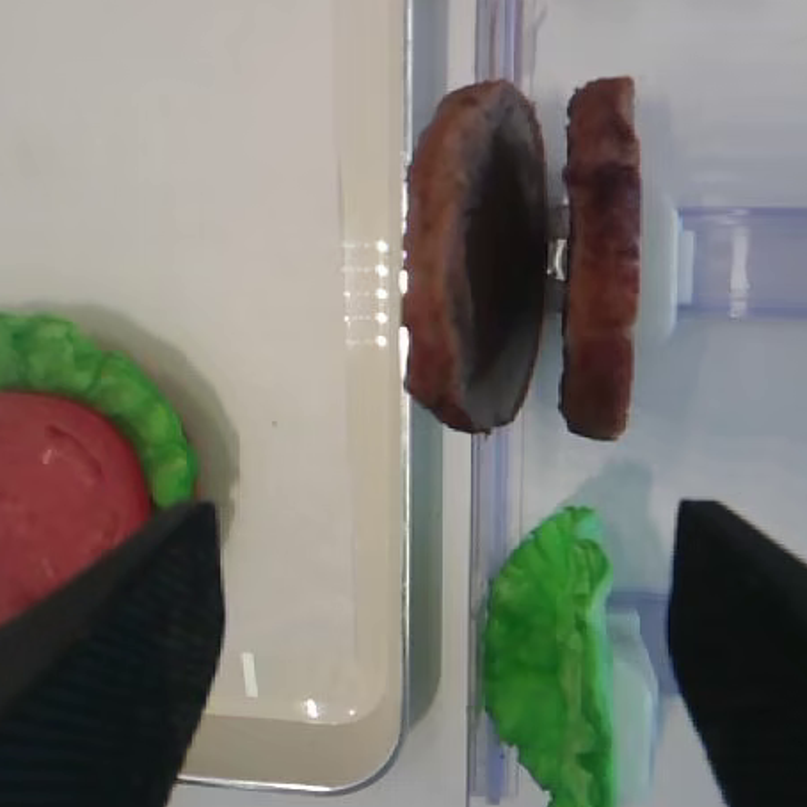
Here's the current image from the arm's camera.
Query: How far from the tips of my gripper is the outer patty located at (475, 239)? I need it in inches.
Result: 3.7 inches
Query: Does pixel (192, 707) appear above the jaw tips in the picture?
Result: No
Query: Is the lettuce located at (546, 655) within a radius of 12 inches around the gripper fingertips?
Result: Yes
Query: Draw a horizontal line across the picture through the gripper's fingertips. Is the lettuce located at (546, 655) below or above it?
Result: Below
